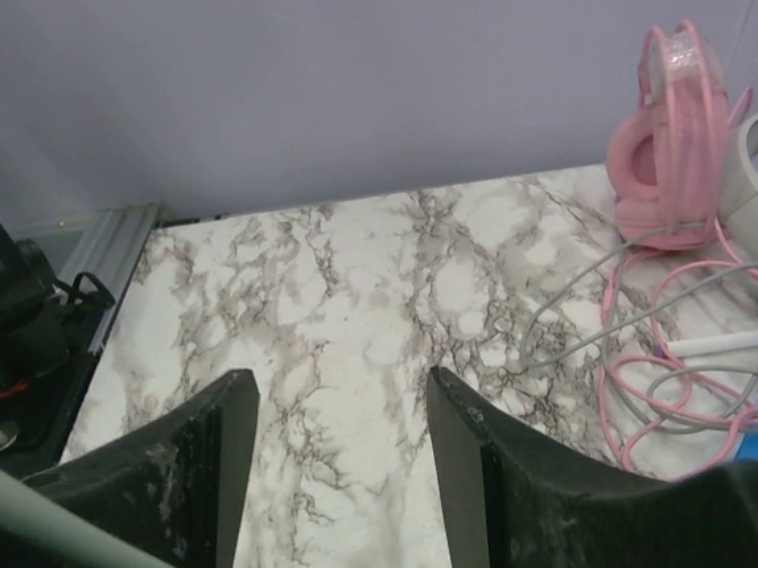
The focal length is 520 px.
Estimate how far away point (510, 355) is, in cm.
43.4
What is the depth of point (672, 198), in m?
0.413
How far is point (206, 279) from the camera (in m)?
0.568
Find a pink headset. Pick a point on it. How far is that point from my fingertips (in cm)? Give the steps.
Where the fingertips would meet: at (336, 380), depth ≈ 14.9 cm
Pink headset: at (667, 149), depth ≈ 39.1 cm
Forward = object depth - fingertip depth = 39.1 - 14.9 = 24.2 cm
Right of the fingertips ≈ 24.3 cm
Down from the fingertips ≈ -14.4 cm
Total distance = √(forward² + right² + down²) = √(24.2² + 24.3² + (-14.4)²) = 37.2 cm
